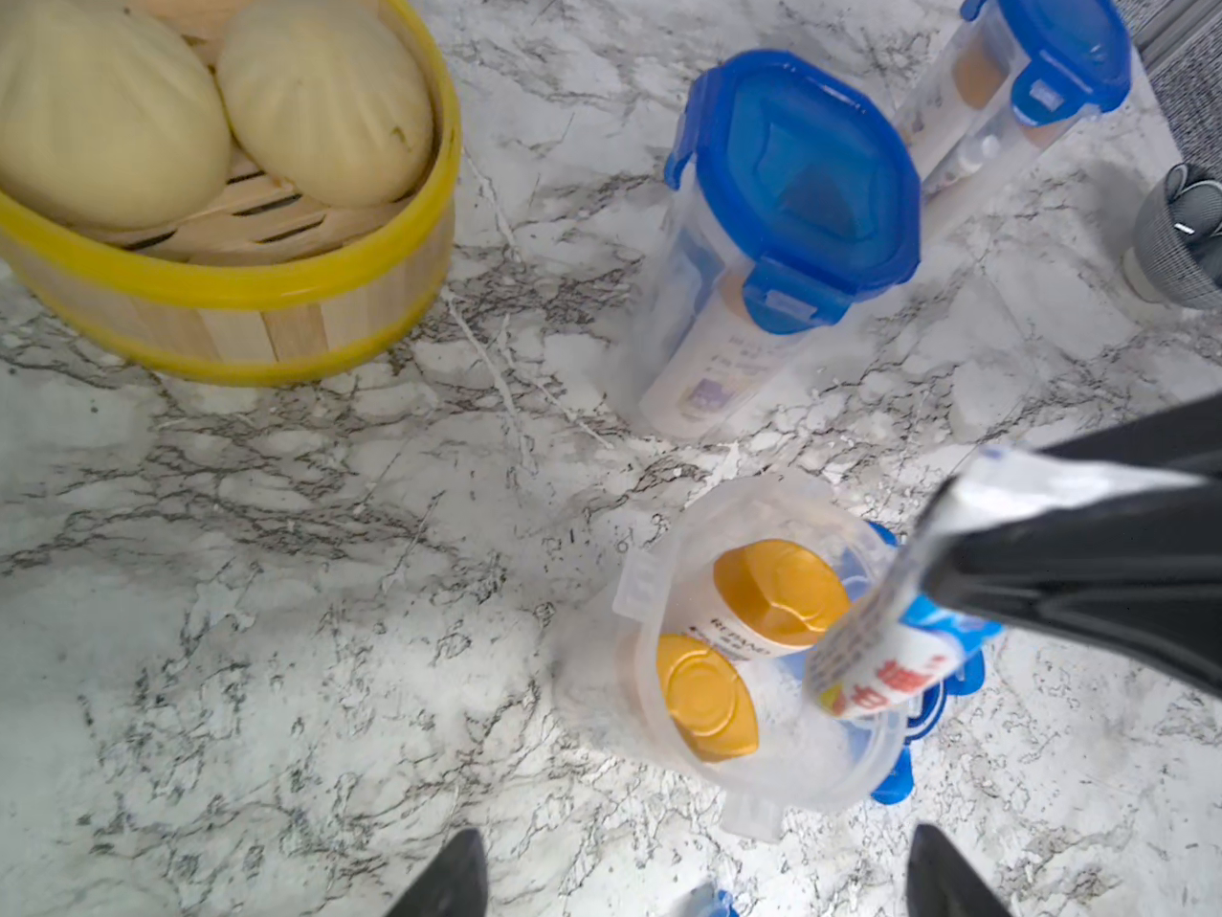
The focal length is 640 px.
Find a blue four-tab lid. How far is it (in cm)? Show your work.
Pixel: (808, 177)
Opposite edges: (723, 63), (869, 297)
Span in the image = sqrt((869 - 723)**2 + (297 - 63)**2) = 276 px
Real span ~ 8.2 cm
Distance = focal length * real span / span in the image = 640 * 8.2 / 276 = 19.0 cm
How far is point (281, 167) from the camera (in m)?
0.239
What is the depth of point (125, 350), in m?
0.229
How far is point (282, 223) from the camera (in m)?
0.248
